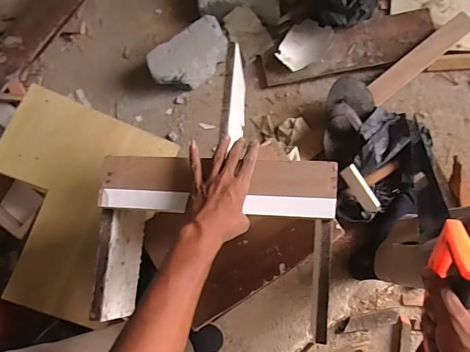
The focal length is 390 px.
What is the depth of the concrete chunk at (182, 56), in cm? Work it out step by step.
Edges: (155, 81), (225, 36)
Real size ≈ 21.4 cm
Size in the image = √((225 − 155)² + (81 − 36)²) = 83 px
Distance from the camera = focal length × real size ÷ size in the image = 390 × 21.4 ÷ 83 = 100.6 cm
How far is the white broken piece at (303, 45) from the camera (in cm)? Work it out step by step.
Edges: (327, 27), (291, 72)
Real size ≈ 14.2 cm
Size in the image = √((327 − 291)² + (72 − 27)²) = 58 px
Distance from the camera = focal length × real size ÷ size in the image = 390 × 14.2 ÷ 58 = 95.5 cm
